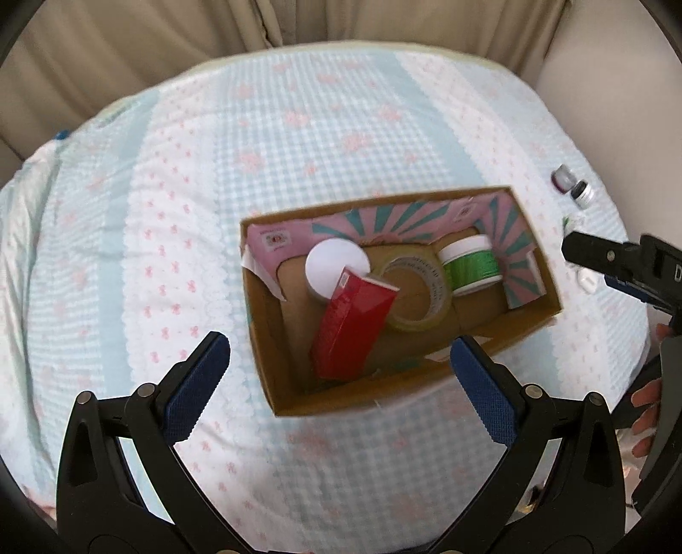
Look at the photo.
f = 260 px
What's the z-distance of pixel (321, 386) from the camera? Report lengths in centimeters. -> The distance between the lens and pixel (321, 386) is 25.0 centimeters.
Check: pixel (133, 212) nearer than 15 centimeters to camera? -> No.
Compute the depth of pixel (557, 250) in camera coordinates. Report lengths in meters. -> The camera is separated from pixel (557, 250) by 0.339 meters.
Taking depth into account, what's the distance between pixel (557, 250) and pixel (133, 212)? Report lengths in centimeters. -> In the real scene, pixel (557, 250) and pixel (133, 212) are separated by 70.1 centimeters, point to point.
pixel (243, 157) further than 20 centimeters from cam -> Yes.
